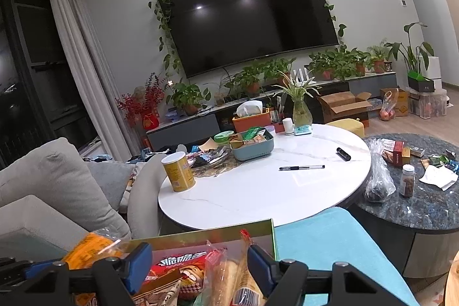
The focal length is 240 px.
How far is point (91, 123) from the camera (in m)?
2.12
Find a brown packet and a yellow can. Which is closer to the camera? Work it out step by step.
Brown packet: at (248, 301), depth ≈ 17.8 cm
Yellow can: at (177, 169), depth ≈ 79.1 cm
Compare the depths: 17.8 < 79.1
Answer: brown packet
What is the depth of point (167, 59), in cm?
207.7
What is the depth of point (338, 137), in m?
0.79
